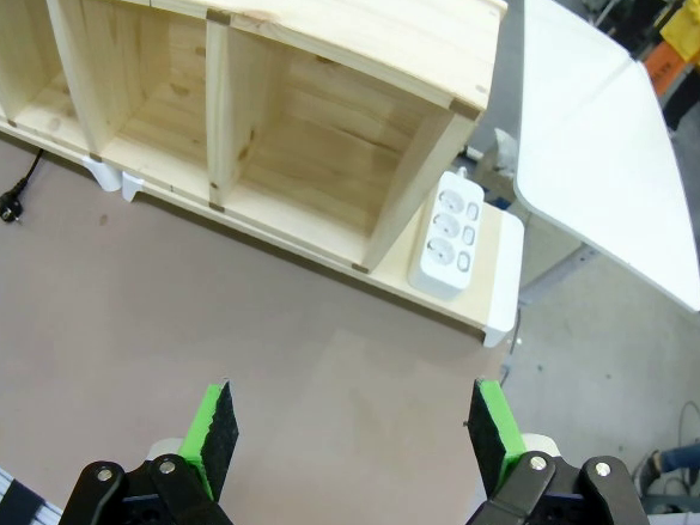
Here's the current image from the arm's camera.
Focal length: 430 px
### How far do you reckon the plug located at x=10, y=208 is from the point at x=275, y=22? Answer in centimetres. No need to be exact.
Approximately 48 centimetres

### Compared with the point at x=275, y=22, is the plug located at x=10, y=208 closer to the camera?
No

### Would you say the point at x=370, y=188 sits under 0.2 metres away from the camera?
No

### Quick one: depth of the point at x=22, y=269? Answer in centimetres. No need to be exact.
Approximately 46 centimetres

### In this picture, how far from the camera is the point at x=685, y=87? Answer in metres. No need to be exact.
Approximately 2.69 metres

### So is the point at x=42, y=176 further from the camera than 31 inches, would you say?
No

